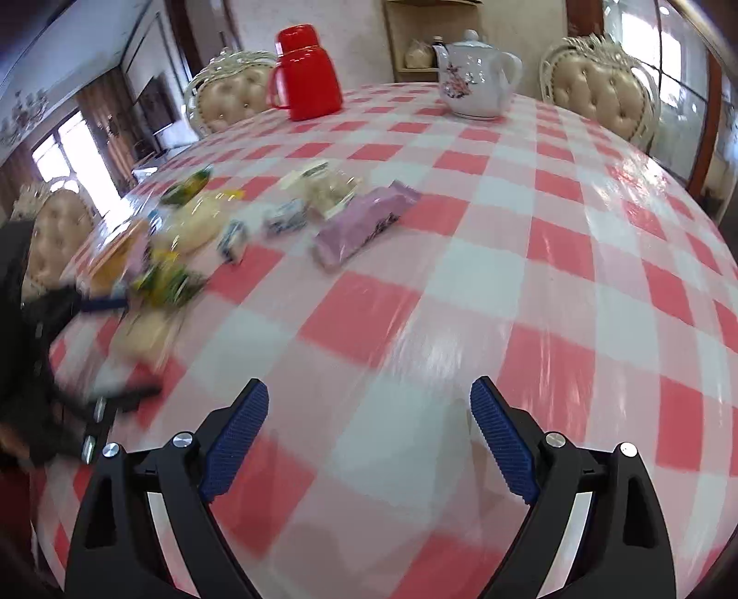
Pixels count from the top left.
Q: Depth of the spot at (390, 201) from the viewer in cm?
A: 19.3
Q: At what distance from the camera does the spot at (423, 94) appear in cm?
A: 56.0
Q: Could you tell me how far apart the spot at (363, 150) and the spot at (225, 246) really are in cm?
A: 22.8
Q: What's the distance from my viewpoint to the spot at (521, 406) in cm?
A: 11.5
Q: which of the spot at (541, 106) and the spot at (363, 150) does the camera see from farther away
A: spot at (541, 106)
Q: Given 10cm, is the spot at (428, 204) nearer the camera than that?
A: No.
